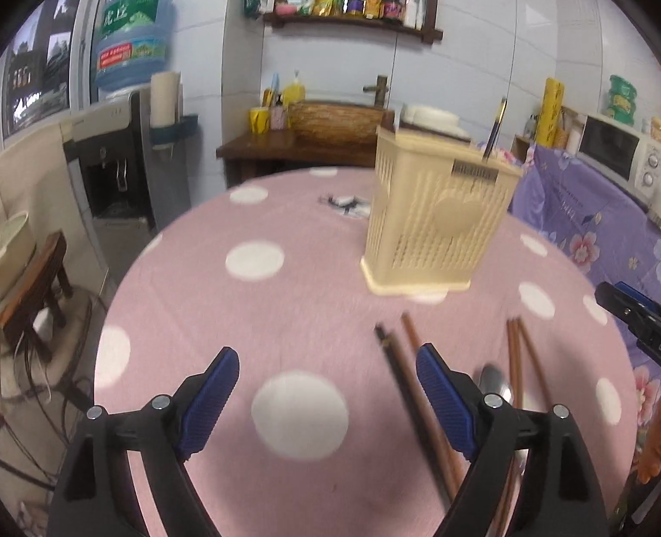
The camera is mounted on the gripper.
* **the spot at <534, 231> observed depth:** 18.7 in.
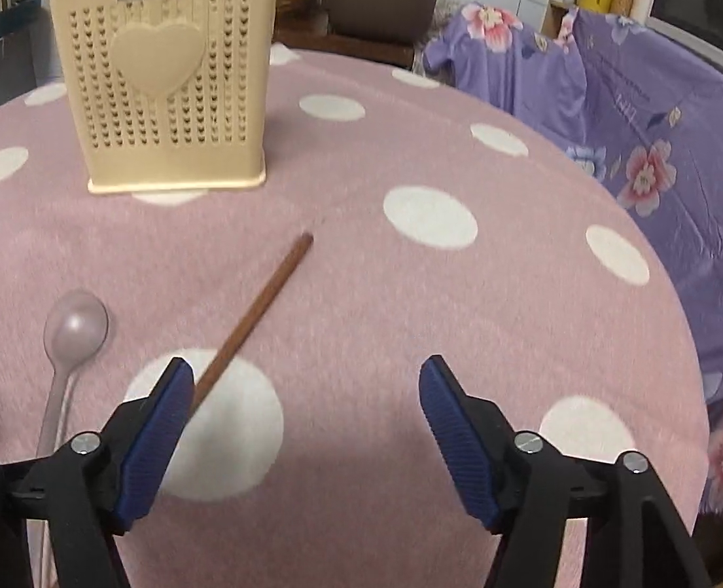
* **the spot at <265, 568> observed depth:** 4.6 in.
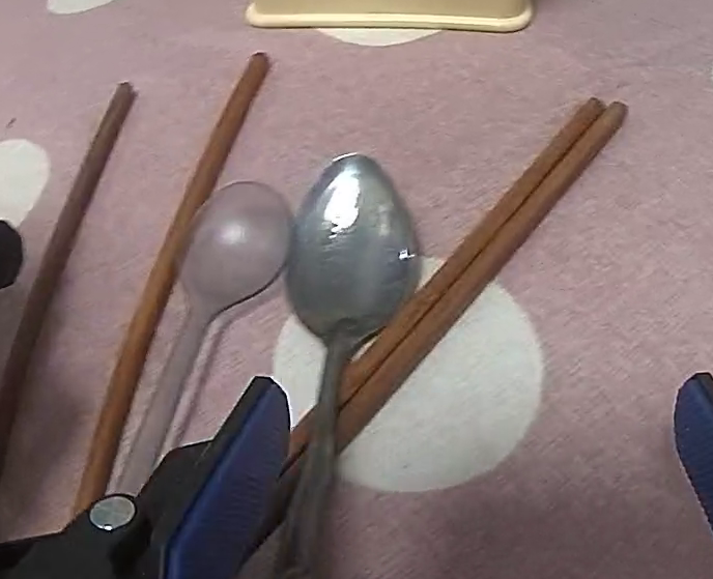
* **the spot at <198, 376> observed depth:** 6.6 in.
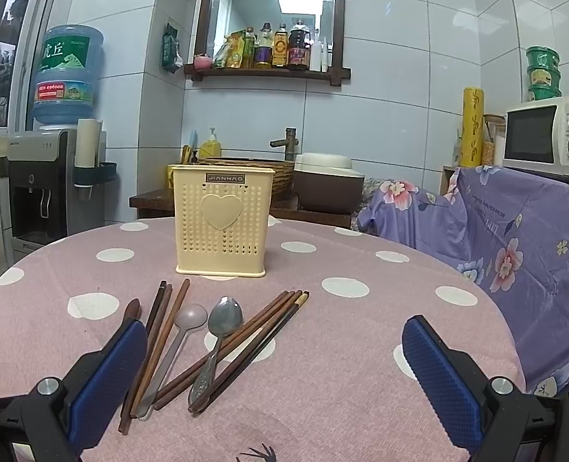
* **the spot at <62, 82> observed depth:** 32.4 in.
